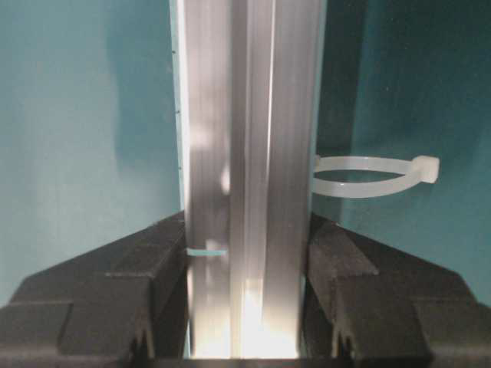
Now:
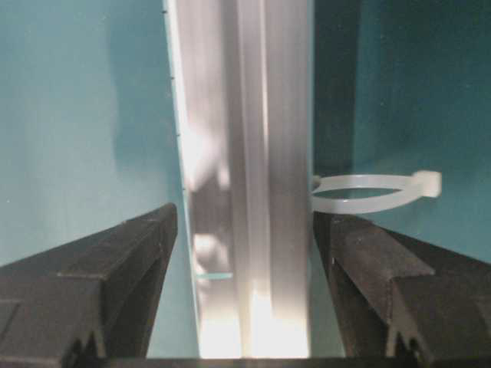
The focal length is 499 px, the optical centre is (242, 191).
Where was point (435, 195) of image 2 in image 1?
[433, 181]
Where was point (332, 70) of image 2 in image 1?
[338, 51]
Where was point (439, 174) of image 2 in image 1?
[438, 161]
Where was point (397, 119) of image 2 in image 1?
[400, 103]
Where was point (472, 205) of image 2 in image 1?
[469, 192]
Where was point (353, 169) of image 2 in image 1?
[353, 151]
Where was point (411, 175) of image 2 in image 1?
[411, 160]
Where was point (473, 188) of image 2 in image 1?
[471, 175]
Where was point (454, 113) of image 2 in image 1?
[457, 99]
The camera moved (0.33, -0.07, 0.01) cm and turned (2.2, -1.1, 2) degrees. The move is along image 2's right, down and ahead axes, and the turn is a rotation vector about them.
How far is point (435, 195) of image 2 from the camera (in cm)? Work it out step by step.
In image 1: (433, 181)
Lens distortion: small
With the camera's turn undone = (433, 181) rotated by (-2.2, 1.1, -2) degrees = (444, 193)
Parallax in x = 444 − 435 = 9 px, too small to triangulate
Depth by eye ≈ 17.2 cm
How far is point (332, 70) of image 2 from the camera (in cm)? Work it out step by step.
In image 1: (338, 51)
Lens distortion: small
With the camera's turn undone = (338, 51) rotated by (-2.2, 1.1, -2) degrees = (342, 68)
Parallax in x = 342 − 332 = 10 px
Pixels from centre = 342 − 242 = 100 px
Depth = (focal length × move right − pixels from centre × move ahead) / parallax = (499 × 0.33 − 100 × 0.01) / 10 = (164.67 − 1) / 10 = 163.67 / 10 = 16.4 cm
